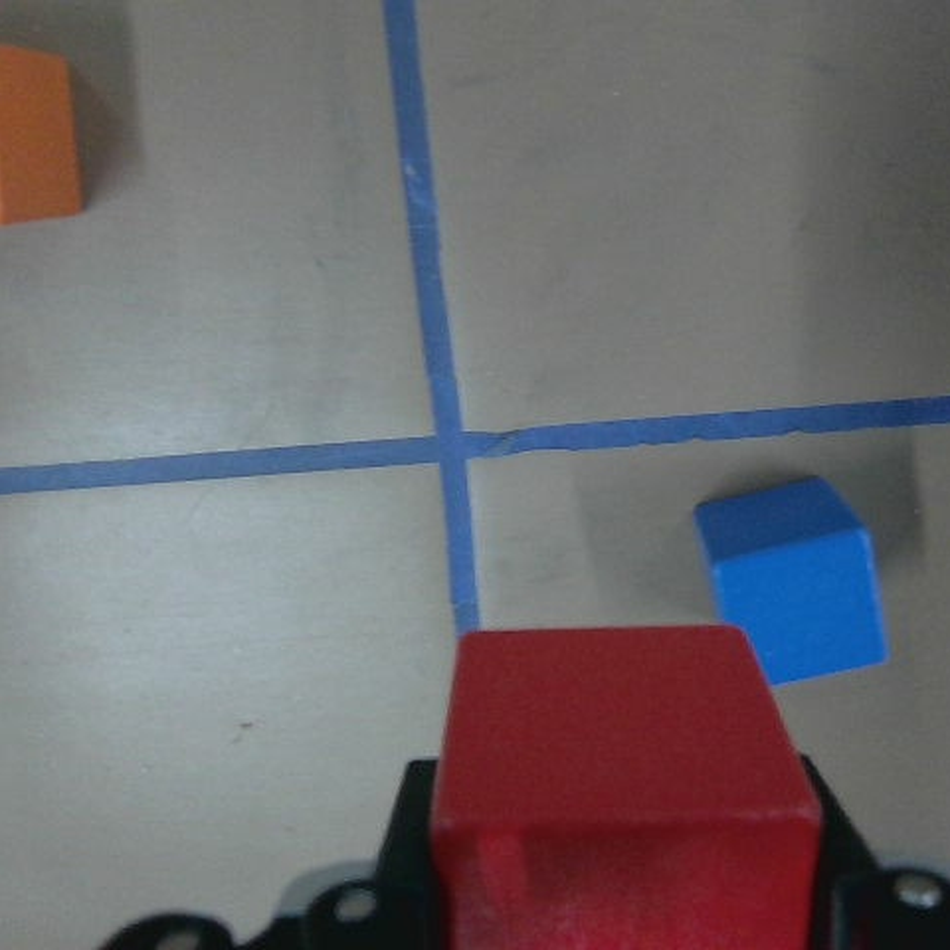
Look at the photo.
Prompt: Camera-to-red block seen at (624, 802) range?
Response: 119mm

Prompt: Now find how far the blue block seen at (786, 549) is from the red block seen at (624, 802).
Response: 181mm

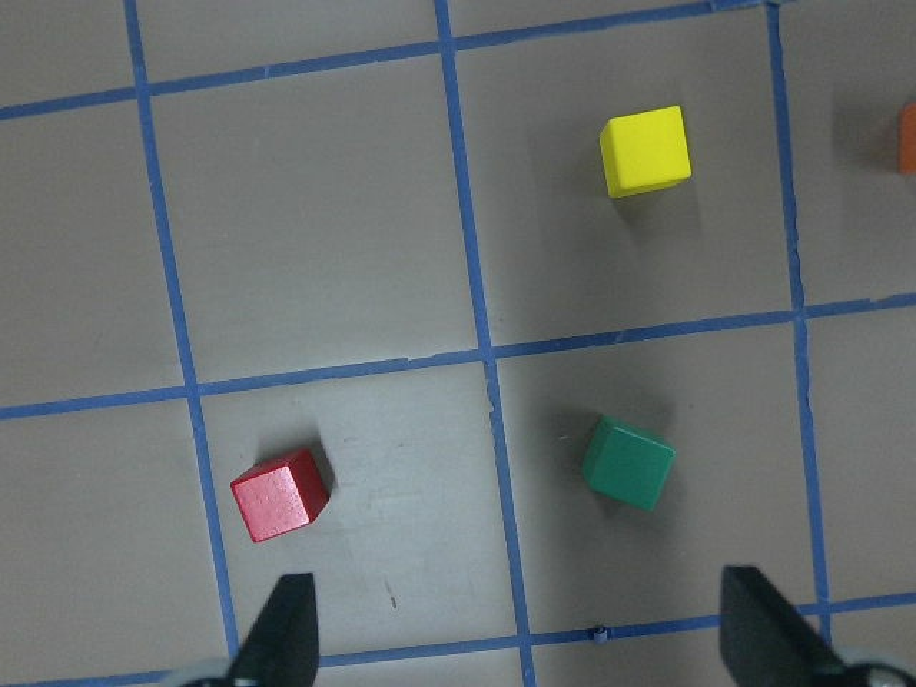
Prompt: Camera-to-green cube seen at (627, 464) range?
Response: 471mm

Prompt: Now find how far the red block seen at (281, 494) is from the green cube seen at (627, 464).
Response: 251mm

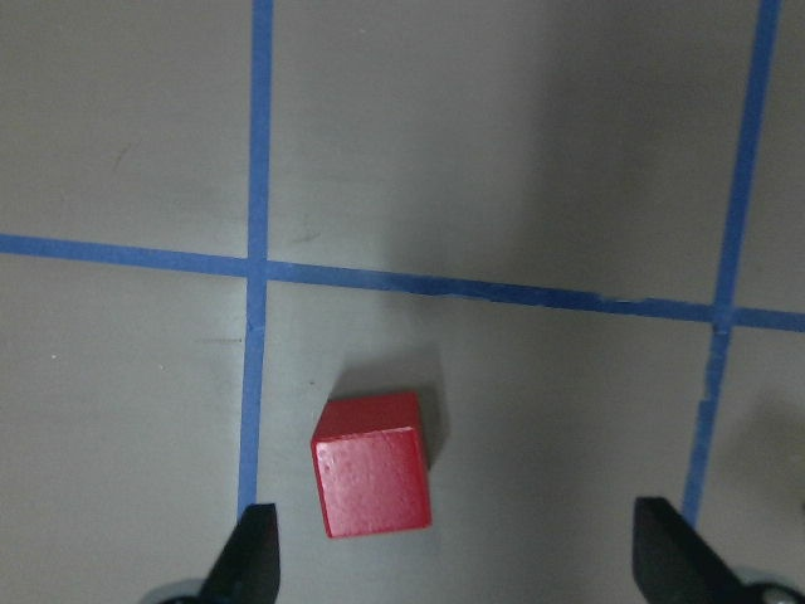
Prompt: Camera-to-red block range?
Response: 259mm

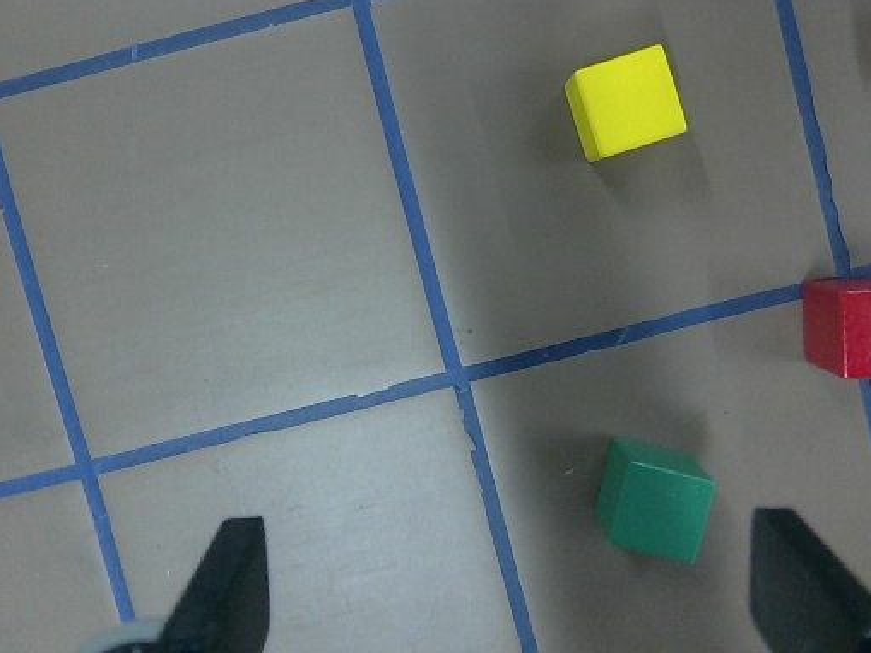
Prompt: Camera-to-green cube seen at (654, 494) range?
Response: 433mm

